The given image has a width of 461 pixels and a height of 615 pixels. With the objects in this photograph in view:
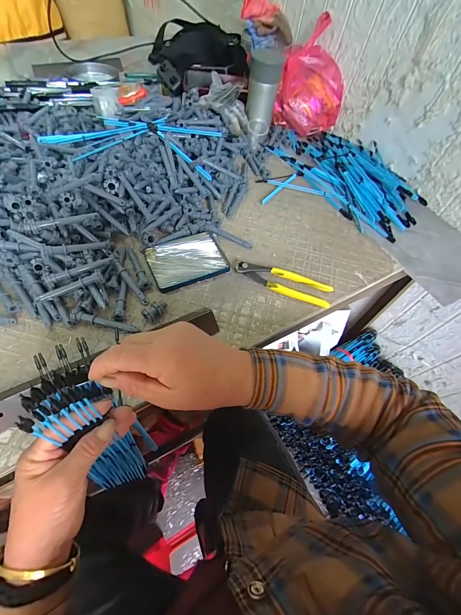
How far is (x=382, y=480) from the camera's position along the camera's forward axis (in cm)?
25.8

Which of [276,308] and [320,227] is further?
[320,227]

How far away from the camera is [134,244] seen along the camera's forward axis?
1.662 feet

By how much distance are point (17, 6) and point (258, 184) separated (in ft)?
5.079

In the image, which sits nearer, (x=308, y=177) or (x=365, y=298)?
(x=308, y=177)

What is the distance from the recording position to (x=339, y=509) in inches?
33.11

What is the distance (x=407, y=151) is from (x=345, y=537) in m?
0.731

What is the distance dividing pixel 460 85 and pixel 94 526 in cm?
100.8

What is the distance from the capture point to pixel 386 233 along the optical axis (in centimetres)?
56.1

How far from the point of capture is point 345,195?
2.003 feet

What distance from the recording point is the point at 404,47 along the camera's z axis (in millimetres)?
559

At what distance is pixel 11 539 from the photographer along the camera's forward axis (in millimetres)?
224

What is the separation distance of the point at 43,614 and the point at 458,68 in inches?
35.97

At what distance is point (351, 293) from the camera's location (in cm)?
48.8

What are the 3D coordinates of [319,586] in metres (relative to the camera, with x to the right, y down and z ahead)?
(0.063, 0.198, 0.200)

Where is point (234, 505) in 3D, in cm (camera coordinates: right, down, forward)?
(0.7, 33.0, 46.9)

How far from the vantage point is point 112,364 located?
0.213 metres

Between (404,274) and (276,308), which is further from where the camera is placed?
(404,274)

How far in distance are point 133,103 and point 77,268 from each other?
437 mm

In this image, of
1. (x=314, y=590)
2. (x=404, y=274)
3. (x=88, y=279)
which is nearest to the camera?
(x=314, y=590)

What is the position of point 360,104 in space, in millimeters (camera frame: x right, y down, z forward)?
(315, -489, 681)

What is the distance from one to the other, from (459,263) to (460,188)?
167mm

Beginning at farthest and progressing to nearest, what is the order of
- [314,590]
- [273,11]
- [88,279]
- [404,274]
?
[273,11] → [404,274] → [88,279] → [314,590]
